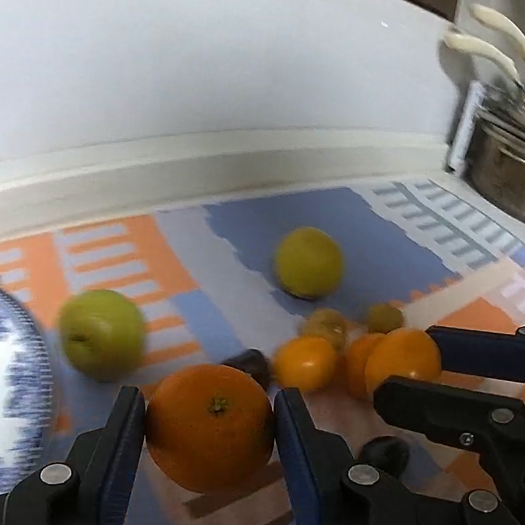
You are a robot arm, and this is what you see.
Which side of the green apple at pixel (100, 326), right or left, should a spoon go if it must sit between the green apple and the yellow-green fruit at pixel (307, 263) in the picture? right
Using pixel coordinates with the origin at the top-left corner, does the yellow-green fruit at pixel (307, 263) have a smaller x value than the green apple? no
